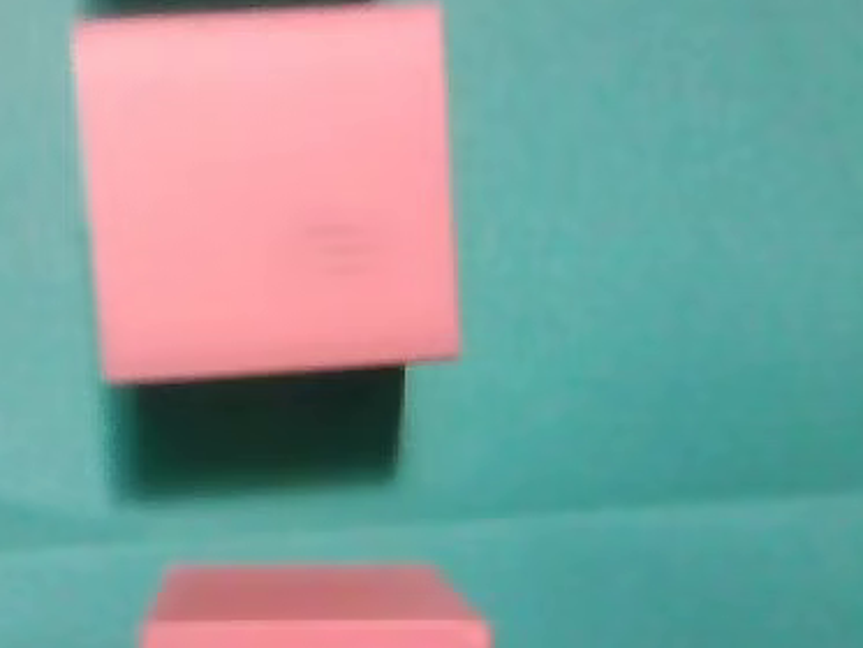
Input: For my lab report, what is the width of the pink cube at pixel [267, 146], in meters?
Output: 0.029 m
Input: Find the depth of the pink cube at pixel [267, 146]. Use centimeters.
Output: 8.9 cm
